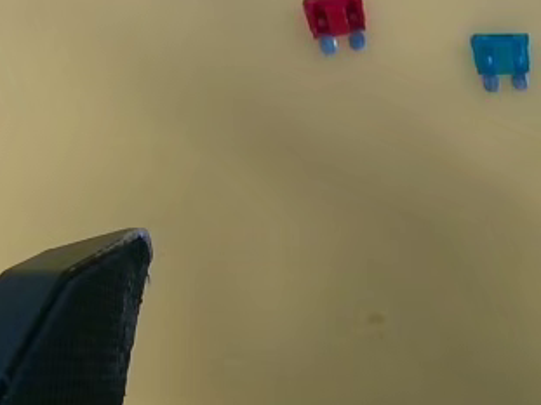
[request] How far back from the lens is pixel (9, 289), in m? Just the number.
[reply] 0.075
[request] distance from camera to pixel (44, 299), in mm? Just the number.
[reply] 73
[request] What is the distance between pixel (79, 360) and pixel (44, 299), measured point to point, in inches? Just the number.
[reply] 0.3
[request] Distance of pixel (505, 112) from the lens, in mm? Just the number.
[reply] 215
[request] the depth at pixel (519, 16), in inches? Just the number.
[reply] 8.8
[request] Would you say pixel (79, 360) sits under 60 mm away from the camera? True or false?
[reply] False.
